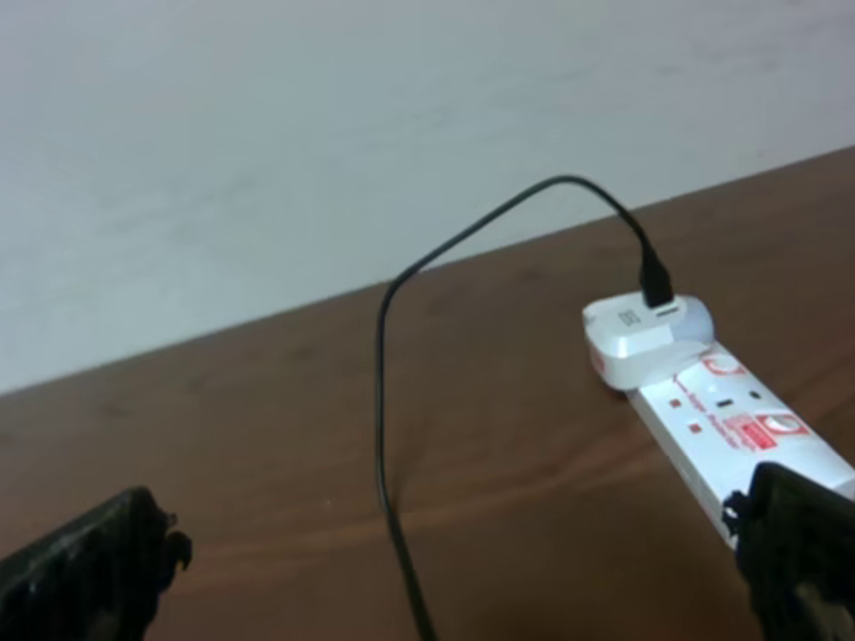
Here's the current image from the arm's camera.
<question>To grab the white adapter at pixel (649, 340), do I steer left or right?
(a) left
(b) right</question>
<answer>b</answer>
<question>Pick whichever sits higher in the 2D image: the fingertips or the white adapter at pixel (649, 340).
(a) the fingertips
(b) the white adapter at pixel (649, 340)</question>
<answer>b</answer>
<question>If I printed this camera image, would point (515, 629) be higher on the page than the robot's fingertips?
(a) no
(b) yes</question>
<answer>a</answer>
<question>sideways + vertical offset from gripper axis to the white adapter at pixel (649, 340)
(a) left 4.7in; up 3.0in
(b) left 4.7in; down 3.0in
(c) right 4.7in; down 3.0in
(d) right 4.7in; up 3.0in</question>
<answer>c</answer>
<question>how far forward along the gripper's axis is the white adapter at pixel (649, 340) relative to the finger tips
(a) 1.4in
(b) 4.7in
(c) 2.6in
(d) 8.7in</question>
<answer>d</answer>
